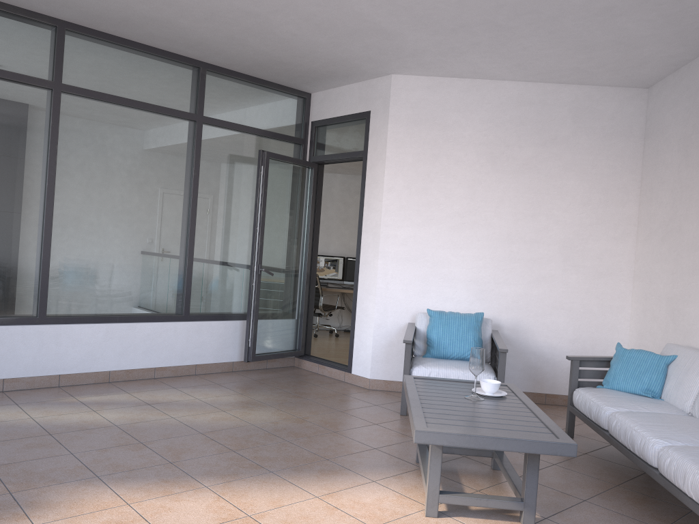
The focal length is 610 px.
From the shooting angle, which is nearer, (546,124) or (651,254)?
(651,254)

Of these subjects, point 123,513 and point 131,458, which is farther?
point 131,458

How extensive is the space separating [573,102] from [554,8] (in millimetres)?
1721

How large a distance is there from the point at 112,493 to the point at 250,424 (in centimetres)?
137

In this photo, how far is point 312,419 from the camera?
4446 mm

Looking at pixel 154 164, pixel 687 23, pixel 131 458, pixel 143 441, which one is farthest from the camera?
pixel 154 164

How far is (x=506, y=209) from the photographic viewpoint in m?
5.49

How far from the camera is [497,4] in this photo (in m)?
3.89

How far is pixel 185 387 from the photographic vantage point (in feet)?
16.9

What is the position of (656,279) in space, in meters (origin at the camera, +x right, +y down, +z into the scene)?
(2.52, 0.14, 4.98)

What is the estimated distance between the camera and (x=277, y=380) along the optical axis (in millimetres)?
5681

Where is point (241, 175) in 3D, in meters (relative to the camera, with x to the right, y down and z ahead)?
(-1.06, -0.85, 5.93)

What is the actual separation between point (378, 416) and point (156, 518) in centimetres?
226

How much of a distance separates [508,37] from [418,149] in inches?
53.8

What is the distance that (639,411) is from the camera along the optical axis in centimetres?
376

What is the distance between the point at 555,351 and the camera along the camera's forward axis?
5476 mm

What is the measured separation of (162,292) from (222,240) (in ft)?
2.50

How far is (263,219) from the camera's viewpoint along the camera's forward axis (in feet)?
18.8

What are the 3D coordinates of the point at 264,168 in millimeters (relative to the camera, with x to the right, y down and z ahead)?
(-801, -878, 5706)

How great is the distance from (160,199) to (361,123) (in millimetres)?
2011

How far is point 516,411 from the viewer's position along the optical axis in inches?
125

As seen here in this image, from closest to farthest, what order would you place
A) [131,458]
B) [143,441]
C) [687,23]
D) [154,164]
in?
[131,458] → [143,441] → [687,23] → [154,164]

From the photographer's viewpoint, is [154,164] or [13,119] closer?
[13,119]
